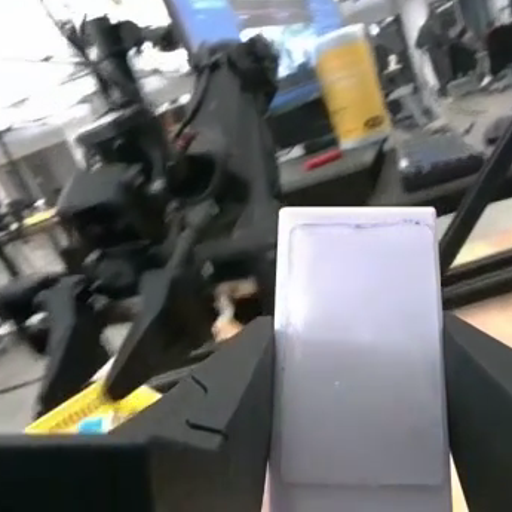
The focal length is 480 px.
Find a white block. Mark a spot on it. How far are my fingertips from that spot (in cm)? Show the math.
Where the fingertips would meet: pixel (359, 333), depth ~ 11.0 cm
White block: pixel (361, 432), depth ~ 8.7 cm
Forward = object depth - fingertip depth = 8.7 - 11.0 = -2.3 cm
Right of the fingertips ~ -0.2 cm
Down from the fingertips ~ 1.4 cm
Straight-line distance = sqrt(forward**2 + right**2 + down**2) = sqrt((-2.3)**2 + (-0.2)**2 + 1.4**2) = 2.7 cm
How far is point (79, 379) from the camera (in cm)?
27.7
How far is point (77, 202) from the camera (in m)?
0.289
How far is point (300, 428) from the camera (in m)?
0.088
